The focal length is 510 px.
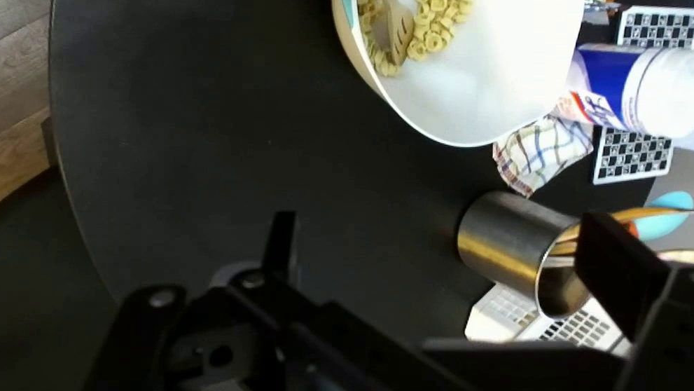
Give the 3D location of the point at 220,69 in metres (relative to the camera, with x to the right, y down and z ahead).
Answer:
(-0.128, -0.128, 0.520)

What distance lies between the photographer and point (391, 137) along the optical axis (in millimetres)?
654

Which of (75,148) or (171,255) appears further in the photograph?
(171,255)

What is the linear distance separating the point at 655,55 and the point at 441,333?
48.4cm

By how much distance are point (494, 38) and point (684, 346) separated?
0.542m

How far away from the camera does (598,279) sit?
0.485ft

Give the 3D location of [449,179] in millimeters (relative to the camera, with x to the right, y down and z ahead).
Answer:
(146, -22, 727)

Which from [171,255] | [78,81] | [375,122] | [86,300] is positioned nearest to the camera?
[78,81]

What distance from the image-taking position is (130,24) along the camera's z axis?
470 mm

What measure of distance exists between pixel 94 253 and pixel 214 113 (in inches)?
7.20

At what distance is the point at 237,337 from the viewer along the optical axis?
0.372 ft

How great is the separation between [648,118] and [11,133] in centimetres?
135.1

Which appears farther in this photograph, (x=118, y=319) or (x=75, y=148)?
(x=75, y=148)

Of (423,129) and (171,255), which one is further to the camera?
(171,255)

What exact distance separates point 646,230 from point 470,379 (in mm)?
1043

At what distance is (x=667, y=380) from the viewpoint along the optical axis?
7.8cm

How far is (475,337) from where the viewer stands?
82.8cm

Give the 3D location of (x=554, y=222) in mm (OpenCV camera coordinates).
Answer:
(265, 34, 656)

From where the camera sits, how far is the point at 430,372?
7.9cm

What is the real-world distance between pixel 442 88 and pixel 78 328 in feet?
2.251

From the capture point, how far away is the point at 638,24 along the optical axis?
2.575ft

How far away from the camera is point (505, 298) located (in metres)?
0.812

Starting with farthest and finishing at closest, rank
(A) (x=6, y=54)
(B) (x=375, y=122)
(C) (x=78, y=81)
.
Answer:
1. (A) (x=6, y=54)
2. (B) (x=375, y=122)
3. (C) (x=78, y=81)
